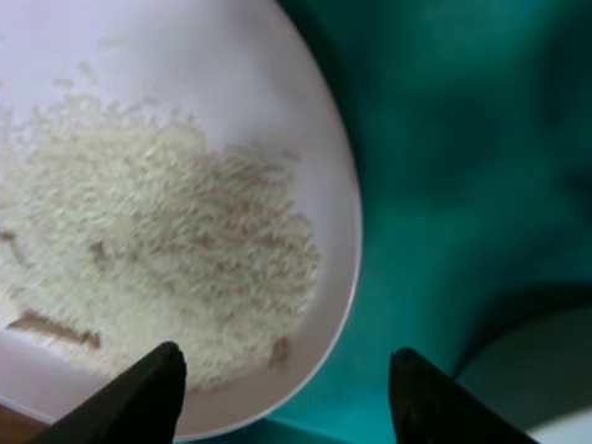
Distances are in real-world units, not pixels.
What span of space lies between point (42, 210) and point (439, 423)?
136mm

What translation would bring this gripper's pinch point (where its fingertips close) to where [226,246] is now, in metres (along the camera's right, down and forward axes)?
(-0.020, -0.026, 0.034)

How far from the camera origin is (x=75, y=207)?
0.435 ft

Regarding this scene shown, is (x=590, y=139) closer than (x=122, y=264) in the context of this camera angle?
Yes

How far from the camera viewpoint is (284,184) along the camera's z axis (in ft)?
0.399

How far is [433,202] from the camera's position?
0.403 ft

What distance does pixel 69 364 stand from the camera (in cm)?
16.3

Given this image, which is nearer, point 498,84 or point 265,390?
point 498,84

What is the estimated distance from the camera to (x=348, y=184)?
0.116 metres

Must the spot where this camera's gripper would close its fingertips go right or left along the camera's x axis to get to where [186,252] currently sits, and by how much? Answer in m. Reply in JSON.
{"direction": "left", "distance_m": 0.033}

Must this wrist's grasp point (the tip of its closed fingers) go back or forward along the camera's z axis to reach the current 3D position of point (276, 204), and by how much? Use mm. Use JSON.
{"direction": "forward", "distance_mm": 29}

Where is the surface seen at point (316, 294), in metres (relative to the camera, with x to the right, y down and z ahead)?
(0.007, 0.024, 0.133)

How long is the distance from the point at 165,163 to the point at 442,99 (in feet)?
0.271

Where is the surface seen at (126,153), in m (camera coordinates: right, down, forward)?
(-0.053, -0.021, 0.123)

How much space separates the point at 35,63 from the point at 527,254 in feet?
0.527

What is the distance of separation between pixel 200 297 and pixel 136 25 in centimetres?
8.6

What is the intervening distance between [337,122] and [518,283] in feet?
0.257

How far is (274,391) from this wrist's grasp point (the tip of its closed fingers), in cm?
5.3

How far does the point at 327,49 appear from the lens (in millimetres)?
109

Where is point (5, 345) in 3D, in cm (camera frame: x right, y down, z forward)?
(-12.0, 5.1, 16.2)

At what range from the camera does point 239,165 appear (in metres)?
0.121

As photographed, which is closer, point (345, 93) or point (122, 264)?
point (345, 93)

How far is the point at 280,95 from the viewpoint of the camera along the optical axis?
11.1cm

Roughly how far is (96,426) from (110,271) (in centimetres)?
9.1

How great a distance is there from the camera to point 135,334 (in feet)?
0.491
